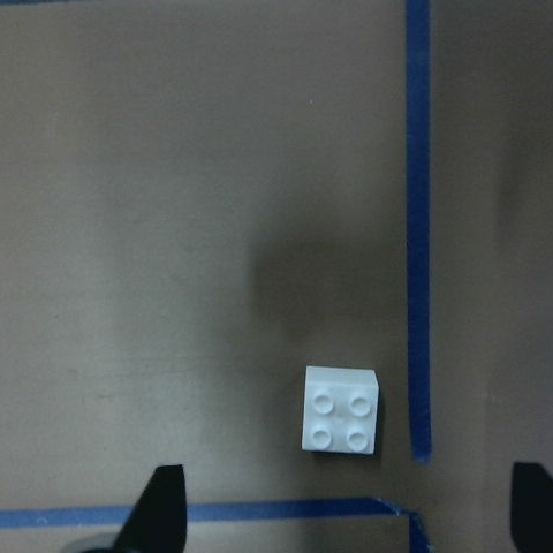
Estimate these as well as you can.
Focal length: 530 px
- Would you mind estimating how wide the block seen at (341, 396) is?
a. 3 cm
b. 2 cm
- a
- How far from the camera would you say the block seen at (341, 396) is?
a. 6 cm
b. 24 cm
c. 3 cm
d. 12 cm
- b
